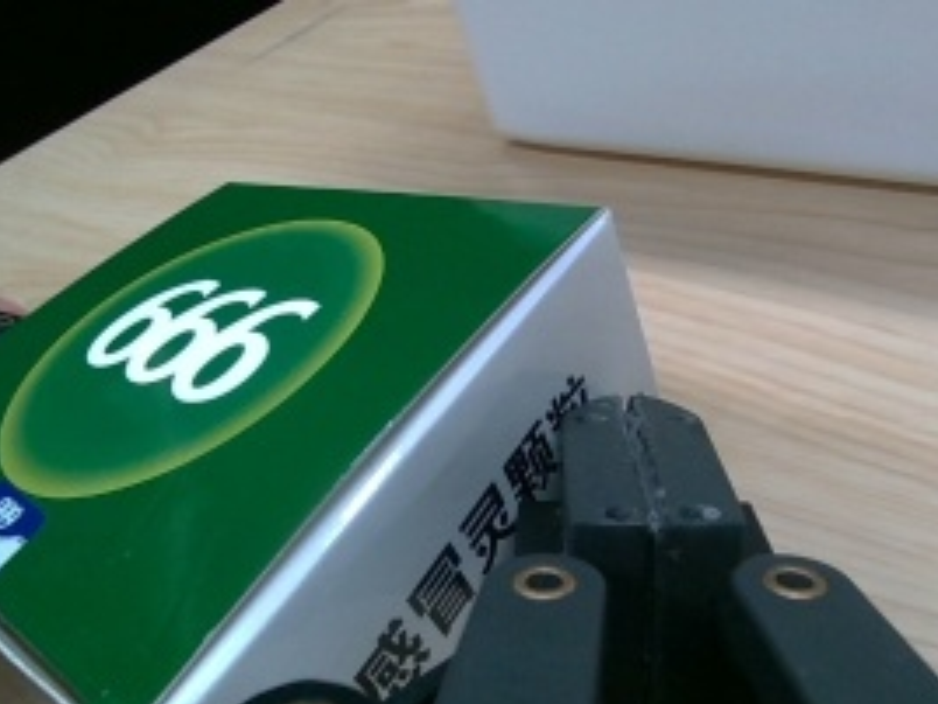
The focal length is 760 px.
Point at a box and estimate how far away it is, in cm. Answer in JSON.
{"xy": [201, 488], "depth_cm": 10.1}
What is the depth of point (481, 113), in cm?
31.6
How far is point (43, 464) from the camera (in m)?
0.11
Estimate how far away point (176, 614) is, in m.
0.09
